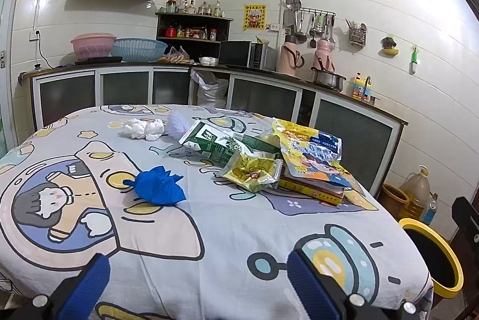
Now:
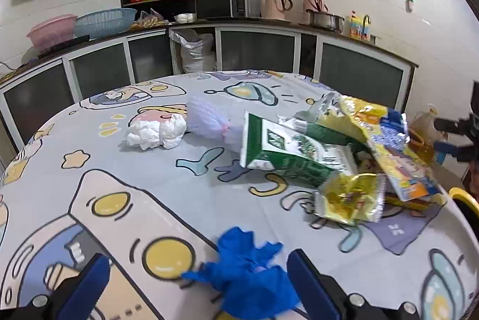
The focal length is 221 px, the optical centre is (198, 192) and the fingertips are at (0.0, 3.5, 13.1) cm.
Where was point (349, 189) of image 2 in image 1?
[249, 165]
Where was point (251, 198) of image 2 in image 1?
[183, 165]
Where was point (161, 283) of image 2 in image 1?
[111, 188]
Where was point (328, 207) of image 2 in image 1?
[229, 173]
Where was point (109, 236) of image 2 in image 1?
[93, 165]
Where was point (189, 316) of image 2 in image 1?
[118, 202]
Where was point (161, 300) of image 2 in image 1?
[107, 193]
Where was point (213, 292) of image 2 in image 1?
[136, 196]
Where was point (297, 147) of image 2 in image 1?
[225, 143]
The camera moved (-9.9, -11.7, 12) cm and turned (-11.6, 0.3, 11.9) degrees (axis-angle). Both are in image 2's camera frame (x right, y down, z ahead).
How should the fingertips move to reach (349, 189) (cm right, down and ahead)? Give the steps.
In image 1: (249, 165)
Lens distortion: too large to triangulate
Estimated depth ≈ 19.2 cm
Right of the camera ≈ 15.9 cm
Down from the camera ≈ -0.3 cm
Offset = (right, down, depth) - fingertips = (15.9, -0.3, 19.2) - (0.0, 3.5, 13.1) = (15.9, -3.8, 6.1) cm
Would the fingertips close on that exact spot? no
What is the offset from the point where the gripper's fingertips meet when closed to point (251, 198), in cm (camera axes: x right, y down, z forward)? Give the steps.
In image 1: (183, 165)
Lens distortion: small
Without the rotation = (183, 165) rotated by (11.6, -0.3, -11.9) degrees = (171, 122)
Parallax in x = 171 - 251 = -80 px
Pixels from centre = 171 - 198 = -27 px
Depth = (focal length × move right - pixels from centre × move ahead) / parallax = (221 × (-9.9) - (-27) × 12) / (-80) = (-2187.9 - (-324)) / (-80) = -1863.9 / (-80) = 23.3 cm
Right of the camera ≈ 5.8 cm
Down from the camera ≈ 0.7 cm
Offset = (right, down, depth) - fingertips = (5.8, 0.7, 23.3) - (0.0, 3.5, 13.1) = (5.8, -2.8, 10.2) cm
Would the fingertips close on that exact spot? no
